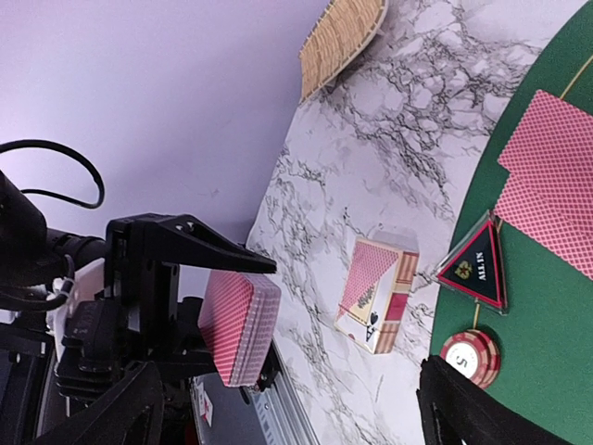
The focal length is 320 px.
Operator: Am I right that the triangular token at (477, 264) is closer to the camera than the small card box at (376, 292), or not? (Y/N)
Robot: Y
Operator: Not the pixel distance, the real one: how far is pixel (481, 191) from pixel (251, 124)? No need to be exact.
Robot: Close to 44 cm.
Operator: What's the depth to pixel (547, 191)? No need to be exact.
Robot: Pixel (547, 191) sits about 15 cm away.
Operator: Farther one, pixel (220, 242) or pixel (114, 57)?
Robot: Pixel (114, 57) is the farther one.
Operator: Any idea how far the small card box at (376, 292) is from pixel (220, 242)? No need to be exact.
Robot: About 14 cm.
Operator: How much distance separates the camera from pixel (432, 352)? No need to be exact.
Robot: The camera is 21 cm from pixel (432, 352).
